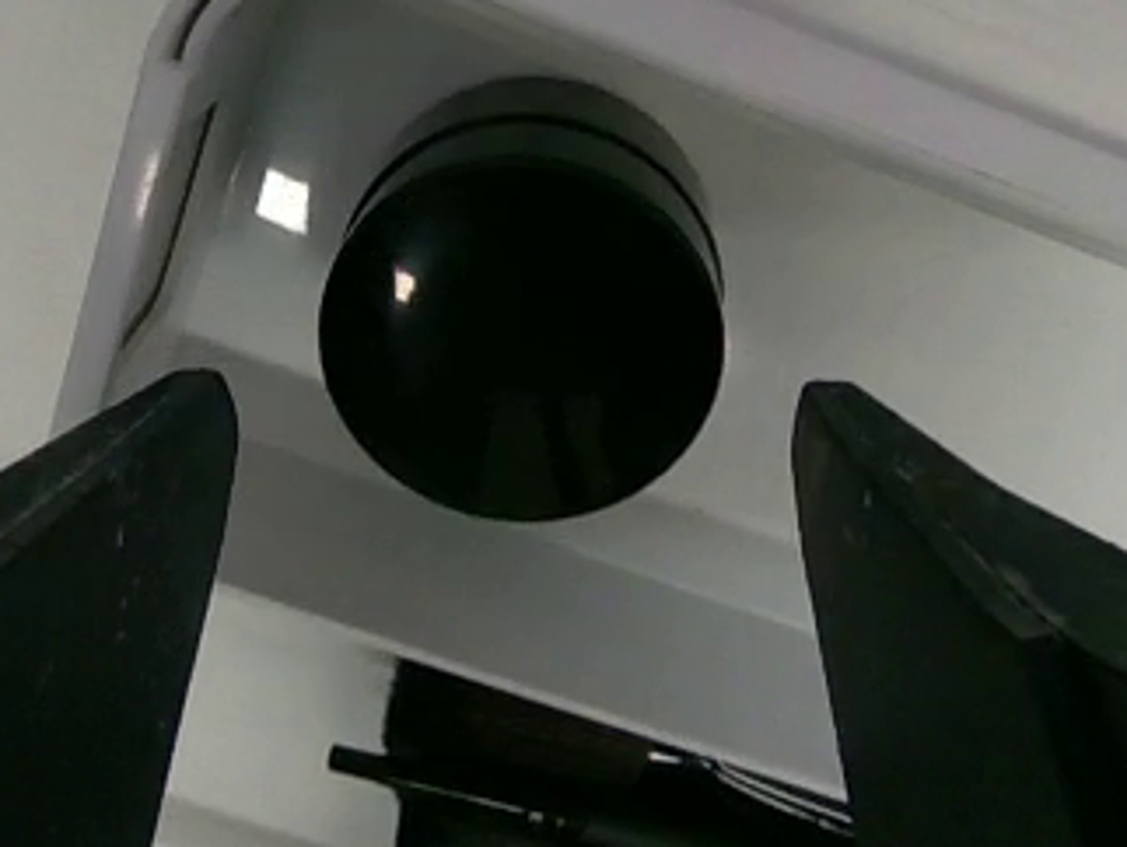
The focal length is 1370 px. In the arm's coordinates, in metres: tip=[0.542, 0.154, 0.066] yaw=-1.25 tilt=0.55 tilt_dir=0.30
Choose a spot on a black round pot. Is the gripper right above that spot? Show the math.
Black round pot: pixel (526, 285)
Where the gripper would land: (514, 394)
Error right in the image ≈ 0.001 m
Error up in the image ≈ 0.013 m
Image right, in the arm's axes = (cos(yaw), sin(yaw)) = (cos(-1.25), sin(-1.25)) = (0.315, -0.949)
Image up, in the arm's axes = (-sin(yaw), cos(yaw)) = (0.949, 0.315)
Move = error right * image right + error up * image up = 0.001 * (0.315, -0.949) + 0.013 * (0.949, 0.315) = (0.013, 0.003) m
Target = tip + move = (0.542, 0.154) + (0.013, 0.003) = (0.555, 0.157) m
Distance to move = sqrt(0.013^2 + 0.003^2) = 0.013 m
Lined up (within 0.02 m)? 0.013 < 0.02, so yes
